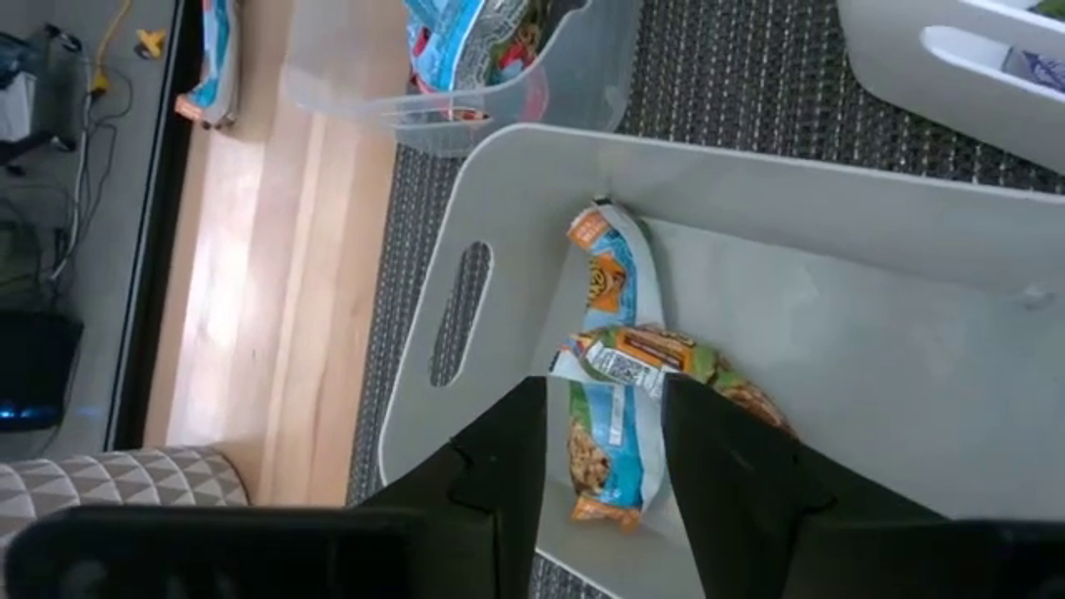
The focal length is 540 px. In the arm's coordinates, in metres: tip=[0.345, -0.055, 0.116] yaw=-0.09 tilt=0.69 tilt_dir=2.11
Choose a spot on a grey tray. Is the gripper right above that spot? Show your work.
Grey tray: at (866, 316)
Going straight down, the gripper lands at: (586, 397)
Error right in the picture: about 0.064 m
Error up in the picture: about 0.030 m
Picture right, in the arm's axes = (cos(yaw), sin(yaw)) = (cos(-0.09), sin(-0.09)) = (0.996, -0.090)
Picture up, in the arm's axes = (-sin(yaw), cos(yaw)) = (0.090, 0.996)
Move = error right * picture right + error up * picture up = 0.064 * (0.996, -0.090) + 0.030 * (0.090, 0.996) = (0.066, 0.024) m
Target = tip + move = (0.345, -0.055) + (0.066, 0.024) = (0.411, -0.031) m
Length of the move = sqrt(0.066^2 + 0.024^2) = 0.070 m
Lined up (within 0.02 m)? 0.070 >= 0.02, so no
